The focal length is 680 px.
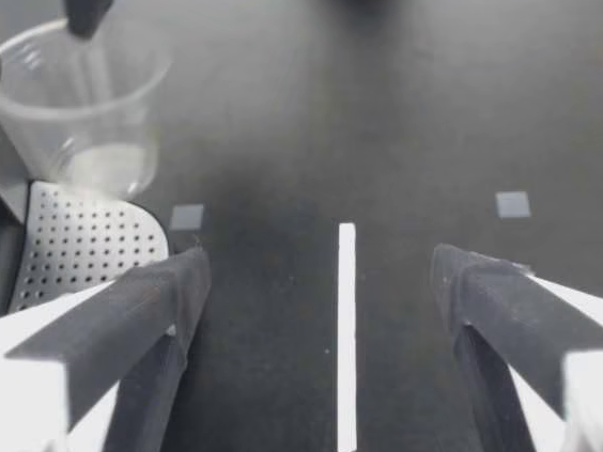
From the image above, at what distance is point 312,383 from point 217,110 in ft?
0.71

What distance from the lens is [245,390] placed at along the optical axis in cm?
38.0

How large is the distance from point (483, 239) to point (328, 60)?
187 mm

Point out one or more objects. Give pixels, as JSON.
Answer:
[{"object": "cup", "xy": [83, 118]}]

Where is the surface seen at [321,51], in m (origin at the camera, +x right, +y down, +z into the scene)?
(0.015, -0.132, 0.516)

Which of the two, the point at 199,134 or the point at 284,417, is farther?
the point at 199,134

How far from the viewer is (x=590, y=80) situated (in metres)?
0.47

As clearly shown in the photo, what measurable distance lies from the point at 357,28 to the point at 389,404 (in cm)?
29.5

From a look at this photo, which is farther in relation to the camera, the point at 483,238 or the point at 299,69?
the point at 299,69

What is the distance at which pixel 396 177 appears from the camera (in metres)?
0.45

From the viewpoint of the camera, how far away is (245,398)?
0.38 m

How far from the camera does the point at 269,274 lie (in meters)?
0.42

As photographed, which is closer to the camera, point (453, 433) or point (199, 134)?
point (453, 433)

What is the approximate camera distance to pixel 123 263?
408 mm

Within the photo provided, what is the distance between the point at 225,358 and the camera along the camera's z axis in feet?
1.28

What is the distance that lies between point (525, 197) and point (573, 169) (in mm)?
39

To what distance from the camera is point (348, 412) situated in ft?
1.20

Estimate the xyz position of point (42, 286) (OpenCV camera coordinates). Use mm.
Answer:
(-152, 36, 404)
